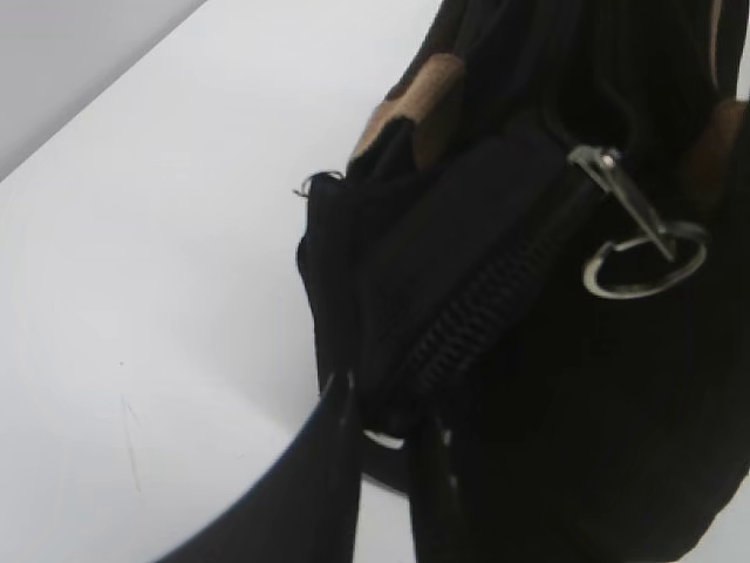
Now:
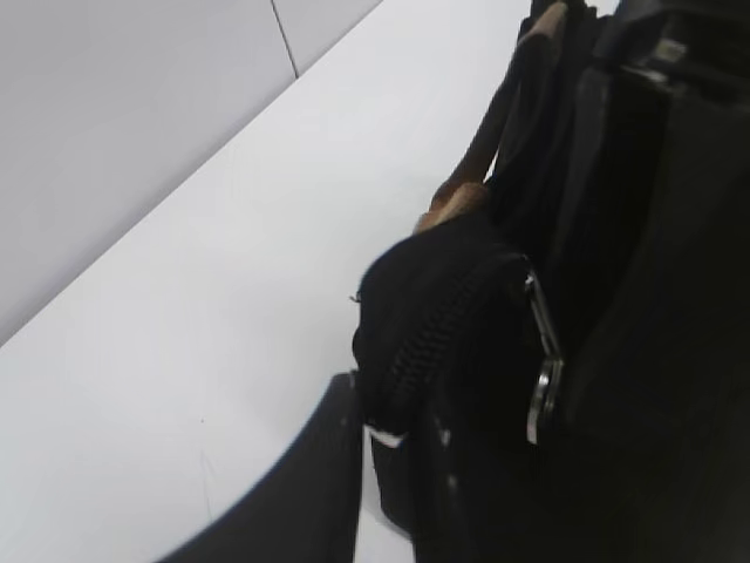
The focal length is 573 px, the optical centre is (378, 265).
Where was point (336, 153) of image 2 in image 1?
[268, 70]
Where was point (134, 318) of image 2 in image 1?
[37, 260]
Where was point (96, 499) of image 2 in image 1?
[3, 464]
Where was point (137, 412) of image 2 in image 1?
[46, 365]
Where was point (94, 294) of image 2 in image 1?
out of view
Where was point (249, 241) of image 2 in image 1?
[170, 169]
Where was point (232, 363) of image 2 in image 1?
[157, 306]
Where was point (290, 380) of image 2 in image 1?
[224, 322]
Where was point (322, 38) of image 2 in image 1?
out of view
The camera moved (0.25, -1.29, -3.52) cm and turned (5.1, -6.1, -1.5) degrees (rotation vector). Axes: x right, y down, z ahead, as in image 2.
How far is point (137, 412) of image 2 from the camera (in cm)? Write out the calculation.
Match in image 1: (46, 365)
Lens distortion: small
Without the rotation = (46, 365) rotated by (-5.1, 6.1, 1.5) degrees = (115, 404)
Shift in x = 115 - 137 = -22 px
Pixels from centre = 115 - 378 = -263 px
Depth = (focal length × move right - pixels from centre × move ahead) / shift = (573 × 0.25 - (-263) × (-3.52)) / (-22) = (143.25 - 925.76) / (-22) = -782.51 / (-22) = 35.6 cm
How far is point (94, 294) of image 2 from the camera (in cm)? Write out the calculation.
Match in image 1: out of view, so can't triangulate
Depth by eye ≈ 42.5 cm
